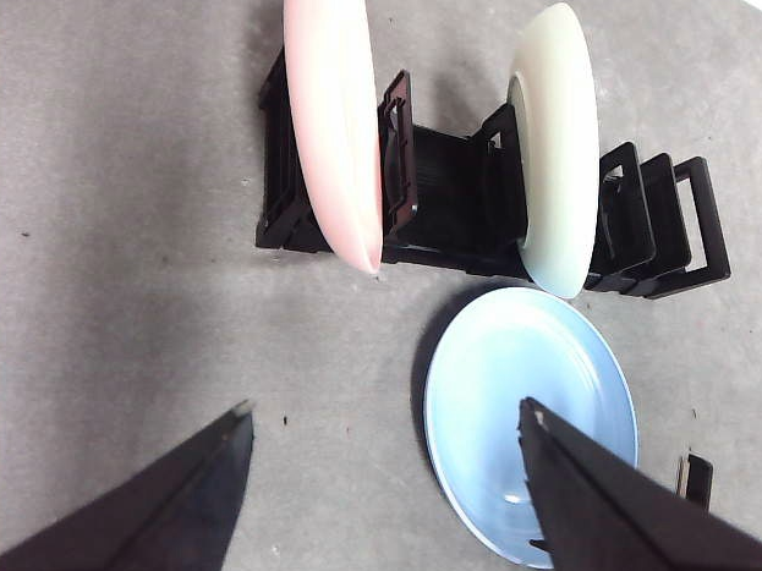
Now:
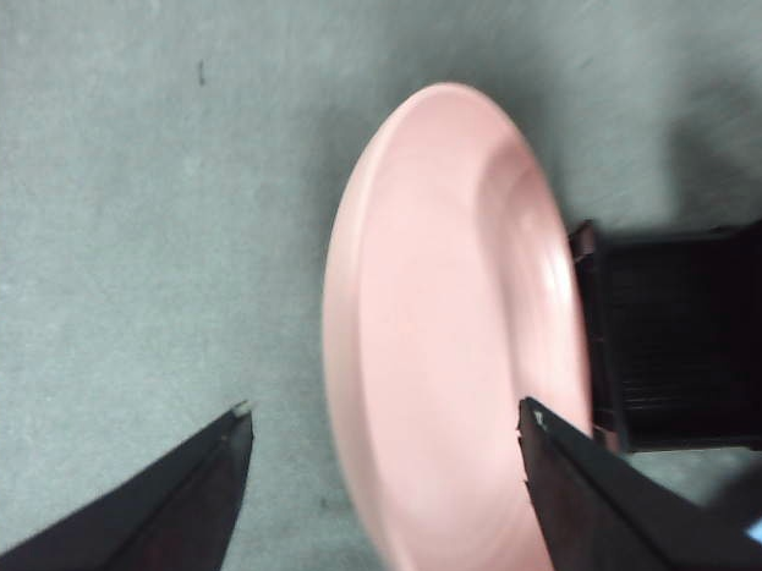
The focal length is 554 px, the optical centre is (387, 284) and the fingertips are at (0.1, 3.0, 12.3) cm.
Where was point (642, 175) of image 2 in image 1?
[420, 99]
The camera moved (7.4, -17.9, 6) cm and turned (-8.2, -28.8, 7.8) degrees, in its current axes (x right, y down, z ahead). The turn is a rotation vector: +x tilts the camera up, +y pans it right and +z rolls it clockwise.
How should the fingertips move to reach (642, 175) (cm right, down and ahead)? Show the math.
Match in image 1: (420, 99)
Lens distortion: small
Corrected for the turn = (420, 99) rotated by (8.2, 28.8, -7.8) degrees = (708, -63)
Shift in y = -63 - 175 = -238 px
Pixels from centre = -63 - 284 = -347 px
Depth = (focal length × move down - pixels from centre × move ahead) / shift = (554 × (-17.9) - (-347) × 6) / (-238) = (-9916.6 - (-2082)) / (-238) = -7834.6 / (-238) = 32.9 cm
Right of the camera ≈ 15.0 cm
Down from the camera ≈ -6.4 cm
Offset = (right, down, depth) - fingertips = (15.0, -6.4, 32.9) - (0.1, 3.0, 12.3) = (14.9, -9.4, 20.6) cm
Is that point where the fingertips would close? no
